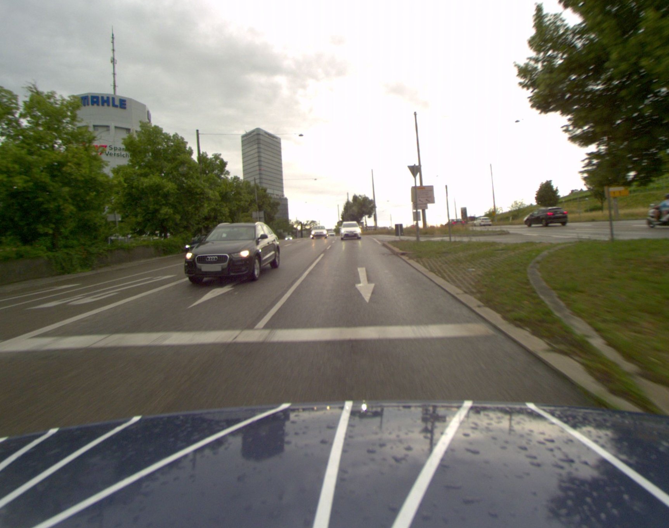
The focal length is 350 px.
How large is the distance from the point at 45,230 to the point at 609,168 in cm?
1972

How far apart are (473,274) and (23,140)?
18.2 meters

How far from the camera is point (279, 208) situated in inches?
2614

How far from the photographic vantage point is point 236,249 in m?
9.32

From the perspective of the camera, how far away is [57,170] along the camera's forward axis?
1484cm

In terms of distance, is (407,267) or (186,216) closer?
(407,267)

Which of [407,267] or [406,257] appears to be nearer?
[407,267]

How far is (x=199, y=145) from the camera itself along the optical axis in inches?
1316

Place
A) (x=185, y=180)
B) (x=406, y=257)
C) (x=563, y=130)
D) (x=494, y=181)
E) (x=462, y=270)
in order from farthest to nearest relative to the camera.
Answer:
(x=494, y=181) → (x=185, y=180) → (x=406, y=257) → (x=462, y=270) → (x=563, y=130)

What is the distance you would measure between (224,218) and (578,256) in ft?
98.0

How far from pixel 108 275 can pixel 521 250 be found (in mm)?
16791

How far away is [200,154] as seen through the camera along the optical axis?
33575 millimetres

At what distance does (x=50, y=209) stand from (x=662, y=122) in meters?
19.5

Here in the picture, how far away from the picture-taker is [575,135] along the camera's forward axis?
7289 millimetres

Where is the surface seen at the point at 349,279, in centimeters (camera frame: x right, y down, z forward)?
(44, 38, 958)

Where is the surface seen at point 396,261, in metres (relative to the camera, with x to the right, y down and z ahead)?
(2.33, -0.14, 13.01)

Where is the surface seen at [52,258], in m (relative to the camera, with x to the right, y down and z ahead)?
(-11.18, -0.31, 14.69)

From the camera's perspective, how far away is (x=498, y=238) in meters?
18.0

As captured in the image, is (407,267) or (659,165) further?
(407,267)

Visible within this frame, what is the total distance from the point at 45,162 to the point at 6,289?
527 cm

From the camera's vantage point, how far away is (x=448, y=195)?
1693 centimetres

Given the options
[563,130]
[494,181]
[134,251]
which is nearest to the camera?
[563,130]

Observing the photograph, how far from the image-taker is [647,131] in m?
6.98
